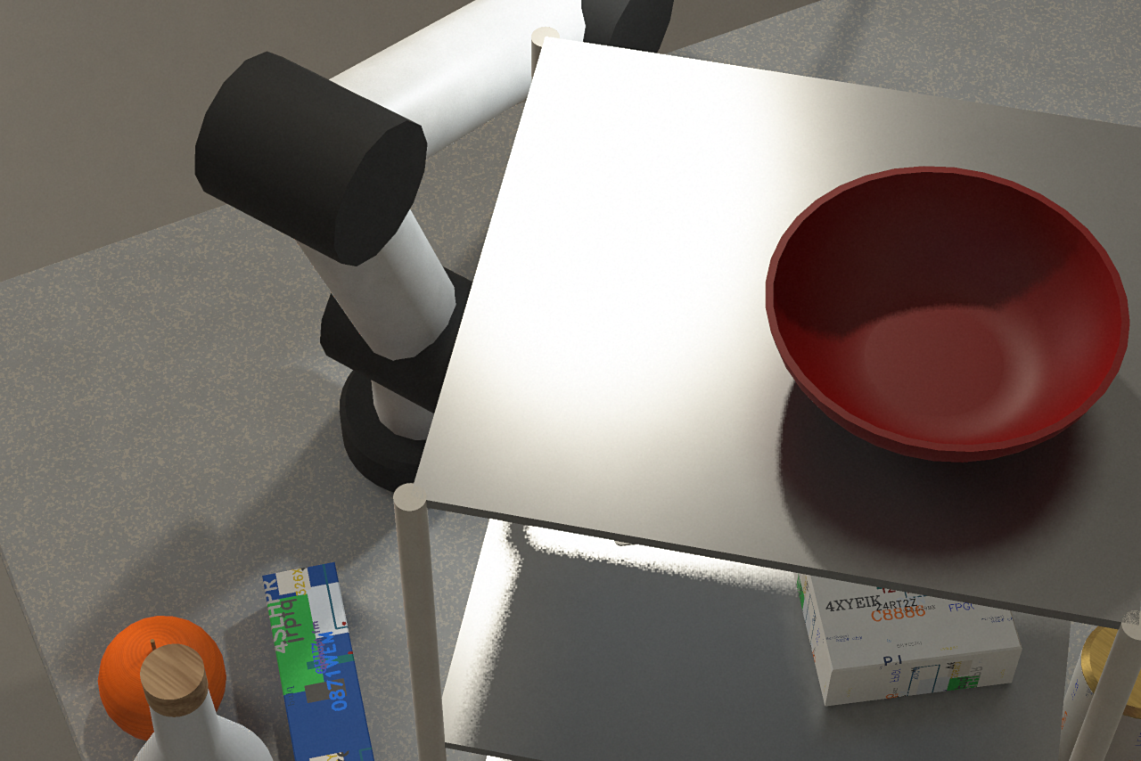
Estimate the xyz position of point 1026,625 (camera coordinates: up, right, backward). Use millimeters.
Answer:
(-108, 201, -1047)

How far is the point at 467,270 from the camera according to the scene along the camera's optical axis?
1.650 m

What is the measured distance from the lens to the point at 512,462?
0.872 metres

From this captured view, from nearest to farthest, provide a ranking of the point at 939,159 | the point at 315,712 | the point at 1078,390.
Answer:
the point at 1078,390 < the point at 939,159 < the point at 315,712

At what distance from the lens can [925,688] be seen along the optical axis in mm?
1022

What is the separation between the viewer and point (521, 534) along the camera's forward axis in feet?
3.524

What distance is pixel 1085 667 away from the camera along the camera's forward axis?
4.362ft

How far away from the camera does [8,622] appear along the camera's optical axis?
2.329 m

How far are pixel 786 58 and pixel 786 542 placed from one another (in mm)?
972

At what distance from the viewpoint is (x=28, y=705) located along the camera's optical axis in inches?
89.55

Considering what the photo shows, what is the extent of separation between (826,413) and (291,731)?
636 millimetres

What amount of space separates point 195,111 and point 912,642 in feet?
6.128

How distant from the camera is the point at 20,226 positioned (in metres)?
2.629

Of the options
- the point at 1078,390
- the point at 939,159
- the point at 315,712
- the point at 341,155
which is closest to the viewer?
the point at 1078,390

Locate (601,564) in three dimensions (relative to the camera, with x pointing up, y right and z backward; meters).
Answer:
(-0.082, 0.014, -1.065)

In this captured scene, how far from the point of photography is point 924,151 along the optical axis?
96.4cm

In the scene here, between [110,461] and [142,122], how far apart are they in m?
1.235

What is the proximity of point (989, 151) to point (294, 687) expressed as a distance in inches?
24.57

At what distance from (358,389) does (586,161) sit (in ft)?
2.003

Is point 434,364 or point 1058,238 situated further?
point 434,364

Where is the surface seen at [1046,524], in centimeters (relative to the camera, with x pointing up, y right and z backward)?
(-5.2, 17.1, -85.7)

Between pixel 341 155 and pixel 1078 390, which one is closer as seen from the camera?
pixel 1078 390
